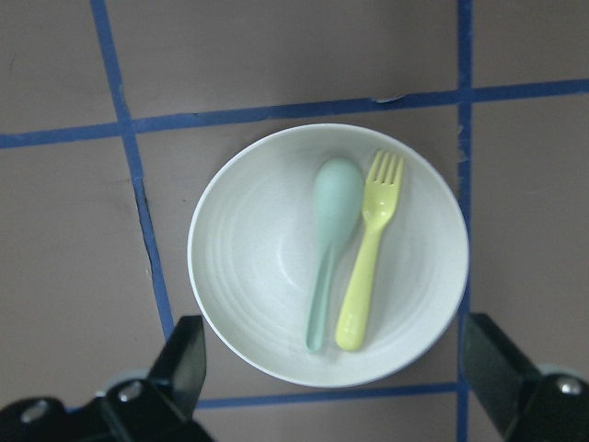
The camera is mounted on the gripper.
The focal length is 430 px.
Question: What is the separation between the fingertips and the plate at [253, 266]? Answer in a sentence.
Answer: The plate at [253, 266] lies roughly 183 mm from the fingertips.

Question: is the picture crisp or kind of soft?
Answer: it's a bit soft and blurry, especially around the gripper at the bottom.

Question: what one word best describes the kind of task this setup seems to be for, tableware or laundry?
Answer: tableware

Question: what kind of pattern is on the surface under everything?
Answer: it has blue lines crossing to form a grid on a greyish-brown background.

